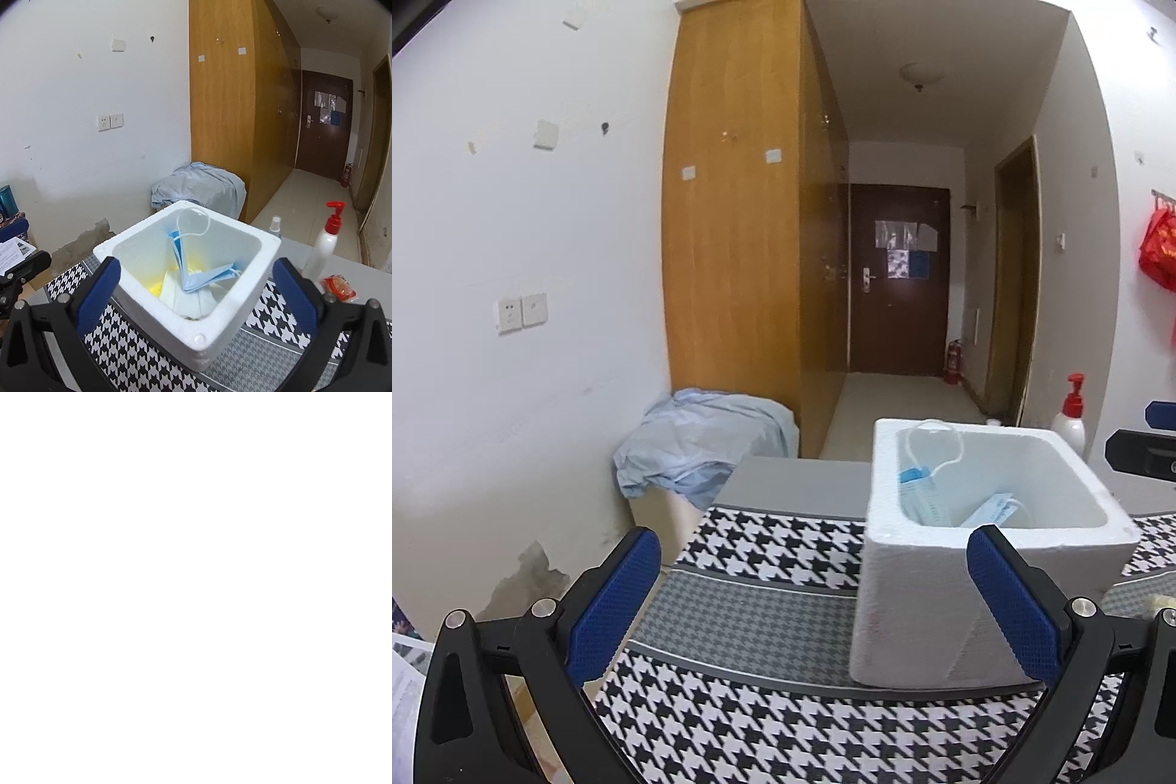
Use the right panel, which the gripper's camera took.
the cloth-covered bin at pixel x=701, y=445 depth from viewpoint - 1.20 meters
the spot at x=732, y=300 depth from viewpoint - 1.45 meters
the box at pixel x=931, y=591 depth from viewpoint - 0.17 meters
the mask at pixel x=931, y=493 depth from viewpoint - 0.27 meters
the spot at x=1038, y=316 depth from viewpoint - 1.74 meters
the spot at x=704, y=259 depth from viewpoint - 1.42 meters
